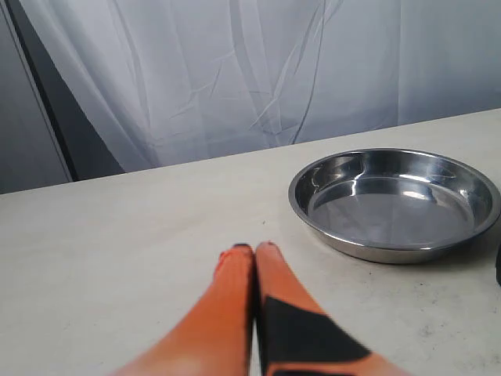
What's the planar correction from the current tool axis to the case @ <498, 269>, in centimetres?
Right by 23.9 centimetres / down by 15.0 centimetres.

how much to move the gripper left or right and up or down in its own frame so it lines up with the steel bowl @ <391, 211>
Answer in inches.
Right by 7.2 inches / down by 6.1 inches.

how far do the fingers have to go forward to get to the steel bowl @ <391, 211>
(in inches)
~13.8 inches.

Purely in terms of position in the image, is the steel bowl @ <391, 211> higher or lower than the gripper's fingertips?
Higher.

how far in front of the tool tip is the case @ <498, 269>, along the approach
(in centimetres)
~21.8 centimetres.

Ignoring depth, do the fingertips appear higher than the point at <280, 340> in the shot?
Yes.

